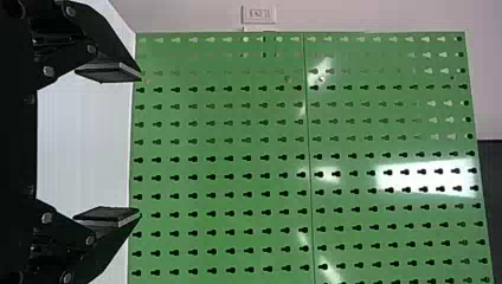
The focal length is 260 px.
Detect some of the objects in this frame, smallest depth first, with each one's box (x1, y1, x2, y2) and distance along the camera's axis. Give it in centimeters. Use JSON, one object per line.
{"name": "green metal pegboard", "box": [129, 33, 493, 284], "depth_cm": 74.5}
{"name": "white wall outlet", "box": [242, 6, 277, 24], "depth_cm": 91.9}

